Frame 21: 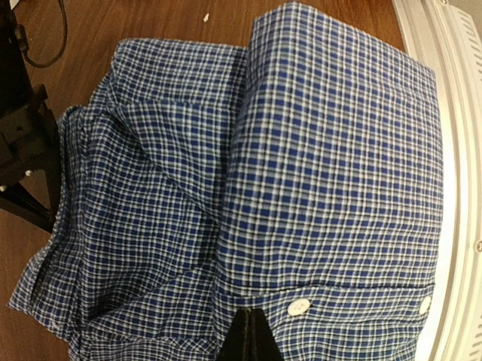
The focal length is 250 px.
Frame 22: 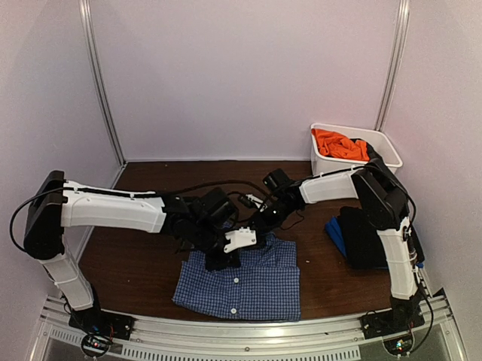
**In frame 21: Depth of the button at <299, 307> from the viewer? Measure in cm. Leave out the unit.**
12.4

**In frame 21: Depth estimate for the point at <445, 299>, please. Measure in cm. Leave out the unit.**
15.9

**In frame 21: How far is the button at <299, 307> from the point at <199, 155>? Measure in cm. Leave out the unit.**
10.4

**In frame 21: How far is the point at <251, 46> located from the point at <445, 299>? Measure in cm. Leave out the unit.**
24.9

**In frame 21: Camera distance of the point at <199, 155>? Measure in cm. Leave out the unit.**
15.0

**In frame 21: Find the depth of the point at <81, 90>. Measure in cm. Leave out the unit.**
17.9

